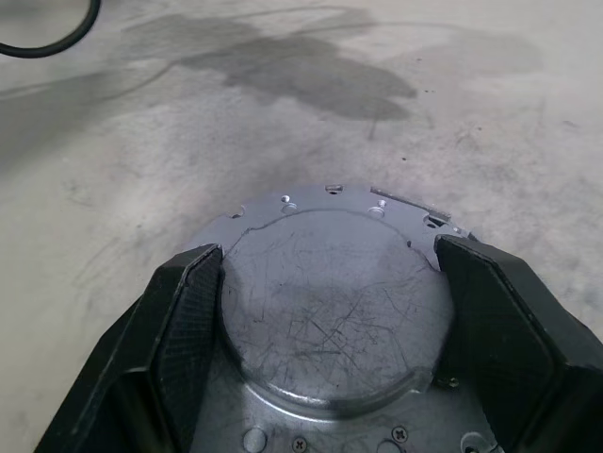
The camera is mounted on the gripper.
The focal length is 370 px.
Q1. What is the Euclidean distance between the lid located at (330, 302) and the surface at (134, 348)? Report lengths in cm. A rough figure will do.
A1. 5 cm

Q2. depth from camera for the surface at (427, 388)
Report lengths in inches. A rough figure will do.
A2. 3 in

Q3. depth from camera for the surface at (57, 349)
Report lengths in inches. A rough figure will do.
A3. 5 in

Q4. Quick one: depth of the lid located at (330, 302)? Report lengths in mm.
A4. 93 mm

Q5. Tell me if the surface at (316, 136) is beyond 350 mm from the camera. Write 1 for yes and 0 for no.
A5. 0

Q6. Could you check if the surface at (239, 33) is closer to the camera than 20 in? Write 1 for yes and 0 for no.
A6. 1

